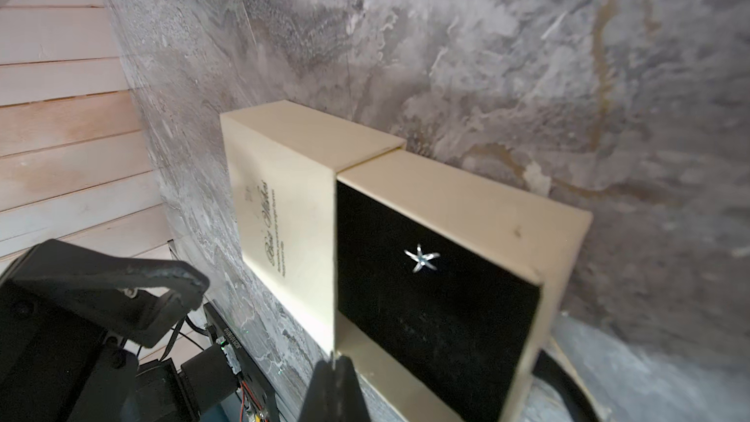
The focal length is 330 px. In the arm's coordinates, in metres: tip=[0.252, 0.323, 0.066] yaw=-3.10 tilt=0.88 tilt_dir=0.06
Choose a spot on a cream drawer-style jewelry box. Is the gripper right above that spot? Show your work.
Cream drawer-style jewelry box: pixel (415, 261)
Spot straight below the gripper: (406, 323)
Gap right in the image ≈ 0.000 m
Gap up in the image ≈ 0.025 m
Image right, in the arm's axes = (cos(yaw), sin(yaw)) = (cos(-3.10), sin(-3.10)) = (-0.999, -0.042)
Image up, in the arm's axes = (-sin(yaw), cos(yaw)) = (0.042, -0.999)
Move = gap right × image right + gap up × image up = 0.000 × (-0.999, -0.042) + 0.025 × (0.042, -0.999) = (0.001, -0.025) m
Target = tip + move = (0.252, 0.323) + (0.001, -0.025) = (0.253, 0.298) m
Length of the move = √(0.001² + (-0.025)²) = 0.025 m
Lined up (within 0.02 m)? 0.025 ≥ 0.02, so no
